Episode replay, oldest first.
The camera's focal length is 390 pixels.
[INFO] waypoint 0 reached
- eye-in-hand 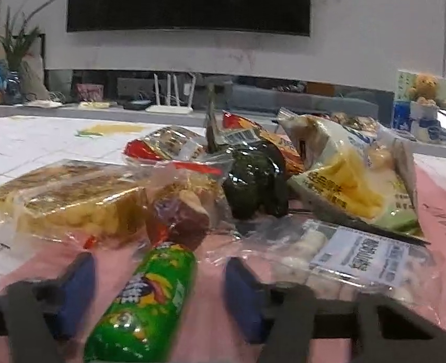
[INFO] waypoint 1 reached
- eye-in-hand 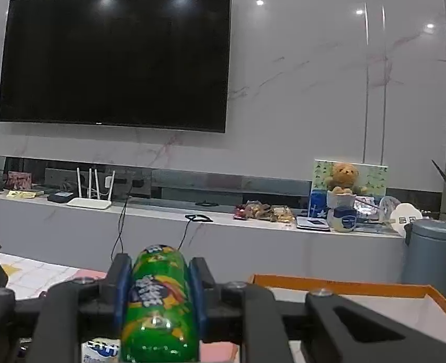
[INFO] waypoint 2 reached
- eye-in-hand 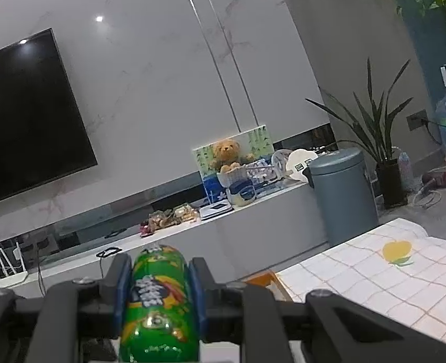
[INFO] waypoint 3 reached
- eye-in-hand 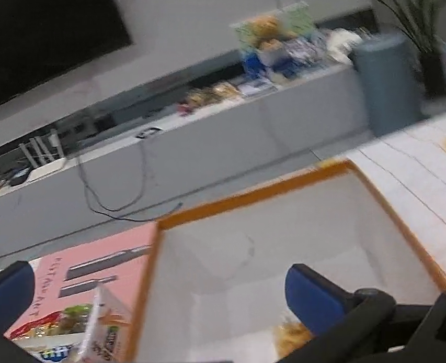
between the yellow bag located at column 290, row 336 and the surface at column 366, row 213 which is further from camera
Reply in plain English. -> For the yellow bag located at column 290, row 336 versus the surface at column 366, row 213, the deeper object is the surface at column 366, row 213.
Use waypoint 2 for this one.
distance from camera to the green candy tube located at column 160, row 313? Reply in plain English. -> The distance between the lens and the green candy tube located at column 160, row 313 is 0.10 meters.
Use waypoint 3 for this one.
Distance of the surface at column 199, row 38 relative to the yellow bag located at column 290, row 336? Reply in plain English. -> From the yellow bag located at column 290, row 336 to the surface at column 199, row 38 it is 1.60 meters.
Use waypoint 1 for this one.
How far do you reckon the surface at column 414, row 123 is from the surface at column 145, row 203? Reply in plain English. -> The distance from the surface at column 414, row 123 to the surface at column 145, row 203 is 1.40 meters.
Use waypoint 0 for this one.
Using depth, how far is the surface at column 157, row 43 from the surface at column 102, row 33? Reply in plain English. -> The surface at column 157, row 43 and the surface at column 102, row 33 are 0.31 meters apart.
